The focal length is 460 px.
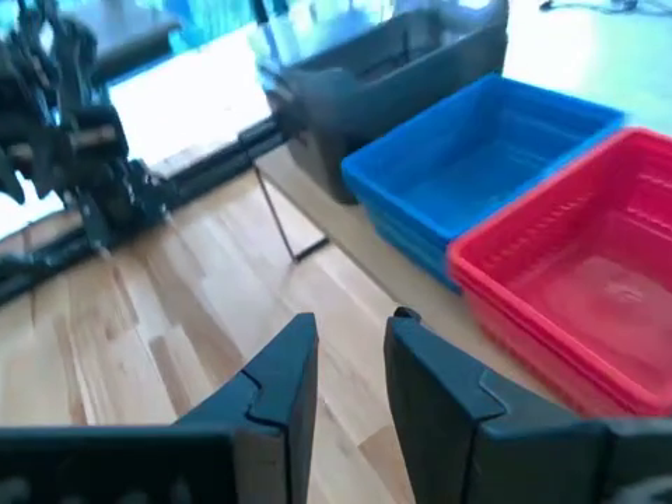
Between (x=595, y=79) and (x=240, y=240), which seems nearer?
(x=240, y=240)

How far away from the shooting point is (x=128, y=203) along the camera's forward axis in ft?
2.19

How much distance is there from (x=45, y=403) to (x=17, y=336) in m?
0.14

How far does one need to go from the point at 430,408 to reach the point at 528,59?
3.00 m

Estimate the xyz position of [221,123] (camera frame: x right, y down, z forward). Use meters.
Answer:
(-0.232, -0.259, 0.905)

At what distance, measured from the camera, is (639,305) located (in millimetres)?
270

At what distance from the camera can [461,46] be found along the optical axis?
37.3cm

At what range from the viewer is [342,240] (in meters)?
0.38

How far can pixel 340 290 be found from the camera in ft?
1.76

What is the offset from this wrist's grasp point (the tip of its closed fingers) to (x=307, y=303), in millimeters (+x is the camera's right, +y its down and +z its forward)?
(-39, 41, 424)

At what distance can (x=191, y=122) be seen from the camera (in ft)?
3.10

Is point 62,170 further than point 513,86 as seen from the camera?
Yes

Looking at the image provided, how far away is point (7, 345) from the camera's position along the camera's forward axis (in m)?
0.58

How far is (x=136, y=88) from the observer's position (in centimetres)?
113.1

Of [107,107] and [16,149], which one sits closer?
[16,149]

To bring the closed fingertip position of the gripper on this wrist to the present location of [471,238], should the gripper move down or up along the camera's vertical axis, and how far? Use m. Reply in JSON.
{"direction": "up", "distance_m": 0.026}

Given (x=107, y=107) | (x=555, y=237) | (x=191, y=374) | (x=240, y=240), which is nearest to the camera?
(x=555, y=237)

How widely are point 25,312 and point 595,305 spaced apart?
0.69 m

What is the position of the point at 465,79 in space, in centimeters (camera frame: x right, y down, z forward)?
(11.0, -14.8, 39.3)

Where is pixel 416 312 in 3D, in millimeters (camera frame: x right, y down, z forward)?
(54, 41, 310)

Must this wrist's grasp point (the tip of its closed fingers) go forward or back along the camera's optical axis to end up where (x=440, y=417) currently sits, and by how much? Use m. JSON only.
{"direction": "back", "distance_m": 0.037}

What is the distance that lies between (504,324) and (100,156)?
16.77 inches

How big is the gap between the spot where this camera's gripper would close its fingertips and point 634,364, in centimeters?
21.1

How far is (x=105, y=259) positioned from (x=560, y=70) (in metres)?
2.56

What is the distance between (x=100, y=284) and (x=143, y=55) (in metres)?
0.59

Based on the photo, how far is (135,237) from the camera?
69.8 centimetres

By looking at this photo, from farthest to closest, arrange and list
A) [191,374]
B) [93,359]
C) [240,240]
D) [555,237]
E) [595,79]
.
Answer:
[595,79]
[240,240]
[93,359]
[191,374]
[555,237]
